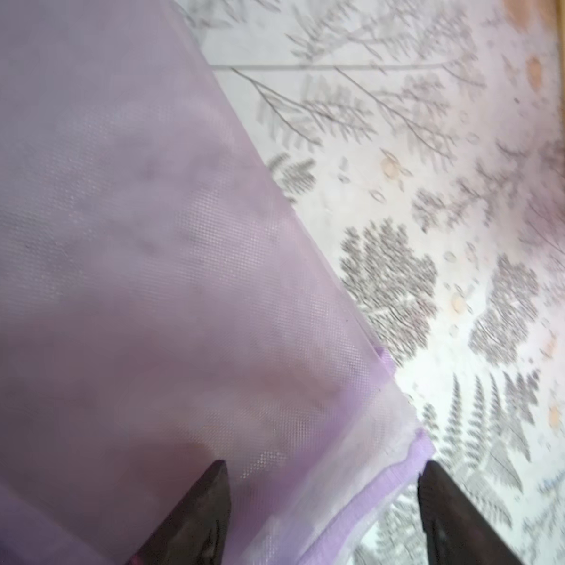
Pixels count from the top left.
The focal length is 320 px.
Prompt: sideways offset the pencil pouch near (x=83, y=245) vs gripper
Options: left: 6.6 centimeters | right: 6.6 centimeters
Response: left: 6.6 centimeters

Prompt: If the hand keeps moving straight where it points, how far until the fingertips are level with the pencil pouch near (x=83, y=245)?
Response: 1.8 centimeters.

